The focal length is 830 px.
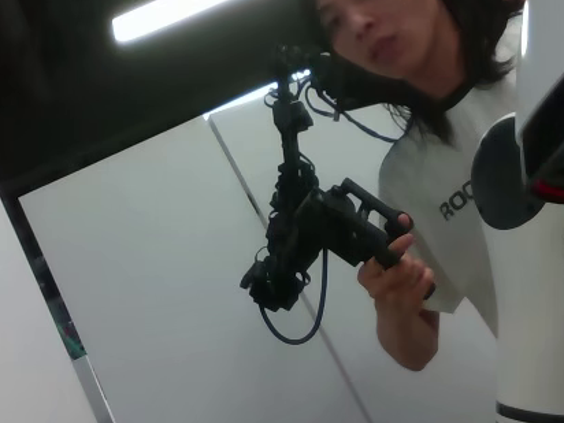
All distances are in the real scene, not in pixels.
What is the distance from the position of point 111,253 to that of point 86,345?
0.568ft

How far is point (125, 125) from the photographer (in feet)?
16.790

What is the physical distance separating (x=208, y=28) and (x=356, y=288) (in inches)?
132.70

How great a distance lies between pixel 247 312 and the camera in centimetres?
153.0

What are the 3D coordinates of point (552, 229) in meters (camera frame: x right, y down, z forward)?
(0.160, 0.010, 0.511)

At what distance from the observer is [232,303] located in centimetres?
153.1

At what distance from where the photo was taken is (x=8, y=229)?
94.8cm

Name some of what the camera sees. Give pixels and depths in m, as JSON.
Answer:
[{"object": "person", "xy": [397, 34], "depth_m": 0.987}]

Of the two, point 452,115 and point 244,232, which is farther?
point 244,232

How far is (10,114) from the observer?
4765 millimetres

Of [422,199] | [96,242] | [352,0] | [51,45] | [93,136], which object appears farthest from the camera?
[93,136]

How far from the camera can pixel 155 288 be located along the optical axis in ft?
4.981

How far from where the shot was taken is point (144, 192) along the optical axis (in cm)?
157.5

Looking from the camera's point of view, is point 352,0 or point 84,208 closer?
point 352,0

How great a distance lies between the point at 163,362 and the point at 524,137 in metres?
1.207

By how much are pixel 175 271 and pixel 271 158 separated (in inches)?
11.78

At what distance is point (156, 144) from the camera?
161.5 centimetres

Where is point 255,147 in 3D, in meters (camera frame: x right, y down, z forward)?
(-0.053, -0.128, 1.643)
